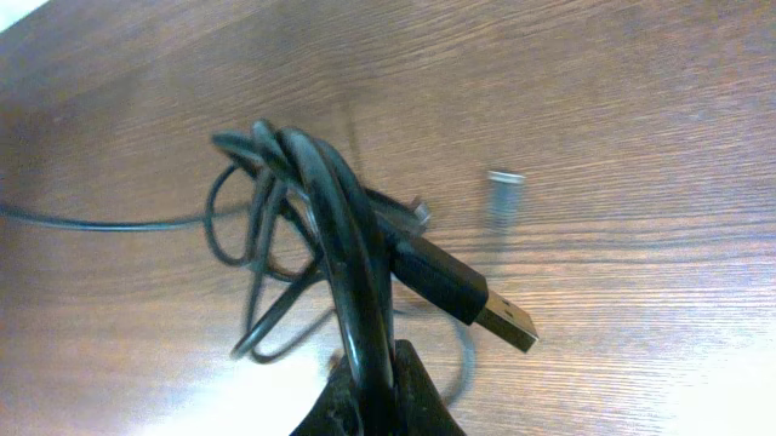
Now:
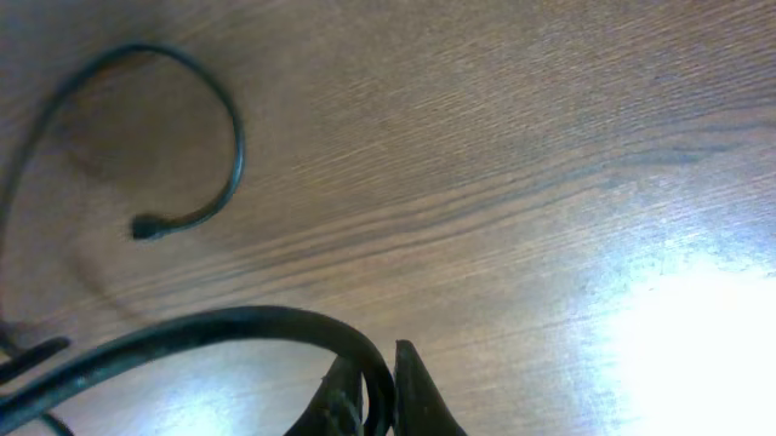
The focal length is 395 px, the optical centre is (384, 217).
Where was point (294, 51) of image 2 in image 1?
[549, 69]
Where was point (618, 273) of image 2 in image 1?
out of view
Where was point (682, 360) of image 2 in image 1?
out of view
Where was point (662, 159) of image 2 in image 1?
out of view
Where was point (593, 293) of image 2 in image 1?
out of view
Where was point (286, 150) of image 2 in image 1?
[518, 153]
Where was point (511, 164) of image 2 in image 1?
[759, 205]
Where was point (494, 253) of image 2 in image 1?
[716, 290]
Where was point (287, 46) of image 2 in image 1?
[544, 64]
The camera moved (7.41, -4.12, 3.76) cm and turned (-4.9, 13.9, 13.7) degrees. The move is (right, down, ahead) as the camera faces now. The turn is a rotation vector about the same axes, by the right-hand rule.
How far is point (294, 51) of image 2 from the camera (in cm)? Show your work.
Same point in image 1: (549, 69)
Lens distortion: small
With the camera's turn undone = (549, 69) rotated by (4.9, -13.9, -13.7) degrees = (408, 16)
Disparity in x = 408 - 294 = 114 px
Pixels from centre = 408 - 384 = 24 px
Depth = (focal length * move right - pixels from centre * move ahead) / disparity = (395 * 7.41 - 24 * 3.76) / 114 = (2926.95 - 90.24) / 114 = 2836.71 / 114 = 24.9 cm
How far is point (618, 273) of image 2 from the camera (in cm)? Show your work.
Same point in image 1: out of view, so can't triangulate
Depth: about 23.1 cm
